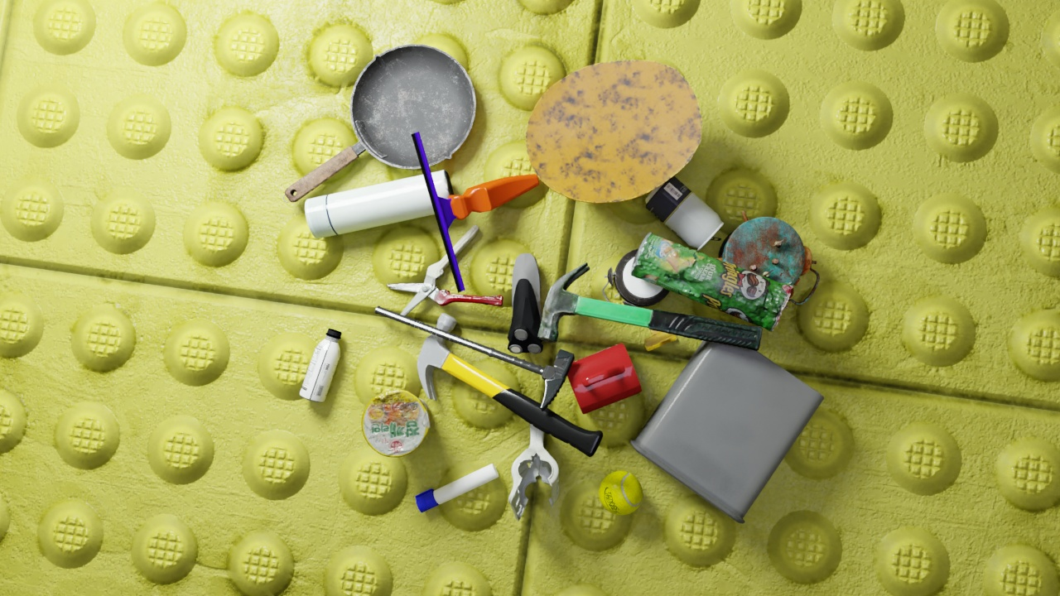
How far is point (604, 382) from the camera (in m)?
1.10
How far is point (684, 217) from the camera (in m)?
1.14
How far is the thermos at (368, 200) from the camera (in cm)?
120.5
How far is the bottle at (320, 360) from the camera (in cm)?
120.8
